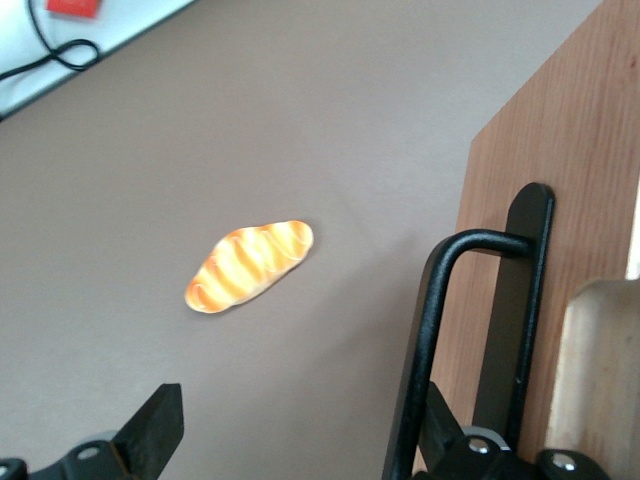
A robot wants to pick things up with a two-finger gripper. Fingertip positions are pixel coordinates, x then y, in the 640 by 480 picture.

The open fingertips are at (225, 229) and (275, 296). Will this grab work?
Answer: Yes

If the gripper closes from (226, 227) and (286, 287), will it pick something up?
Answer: Yes

